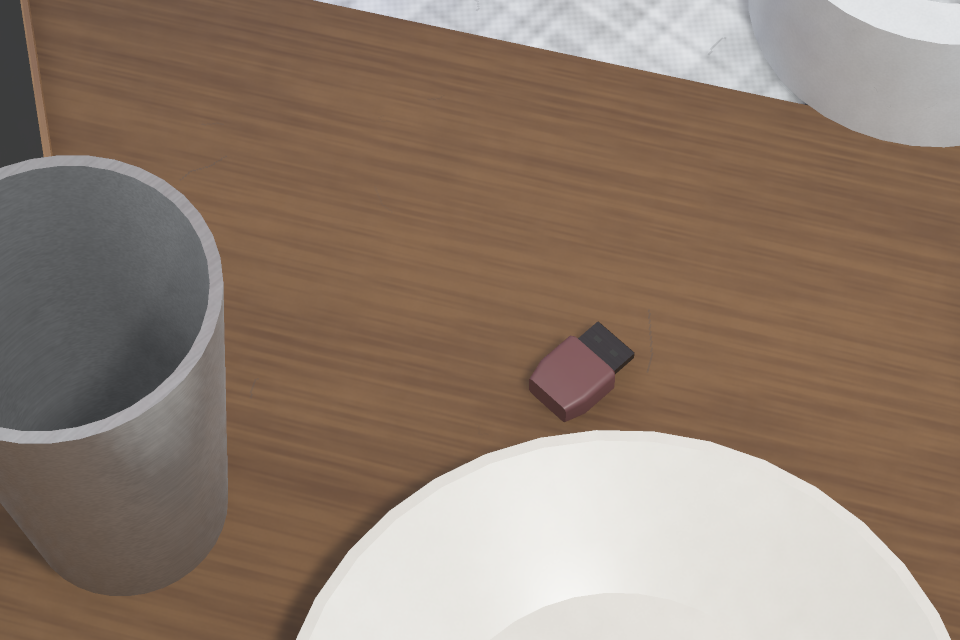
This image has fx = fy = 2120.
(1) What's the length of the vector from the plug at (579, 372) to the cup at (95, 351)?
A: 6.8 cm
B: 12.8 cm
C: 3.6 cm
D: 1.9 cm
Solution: B
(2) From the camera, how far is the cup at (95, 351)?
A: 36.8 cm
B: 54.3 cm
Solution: B
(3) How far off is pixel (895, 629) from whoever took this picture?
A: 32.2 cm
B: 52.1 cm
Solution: B
